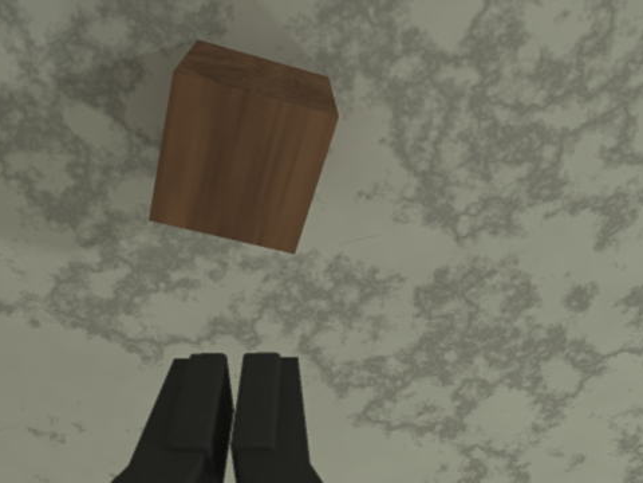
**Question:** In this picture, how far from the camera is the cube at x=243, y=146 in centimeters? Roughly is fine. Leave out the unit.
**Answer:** 17

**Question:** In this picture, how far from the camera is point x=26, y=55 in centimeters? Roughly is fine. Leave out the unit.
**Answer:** 20

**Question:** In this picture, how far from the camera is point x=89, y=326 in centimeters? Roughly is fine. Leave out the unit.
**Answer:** 26

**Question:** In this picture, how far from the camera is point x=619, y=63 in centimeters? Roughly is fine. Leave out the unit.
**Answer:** 21

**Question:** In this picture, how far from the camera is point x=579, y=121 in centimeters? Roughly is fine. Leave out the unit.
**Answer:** 22

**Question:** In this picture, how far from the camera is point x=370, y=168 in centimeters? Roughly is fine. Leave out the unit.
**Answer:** 22

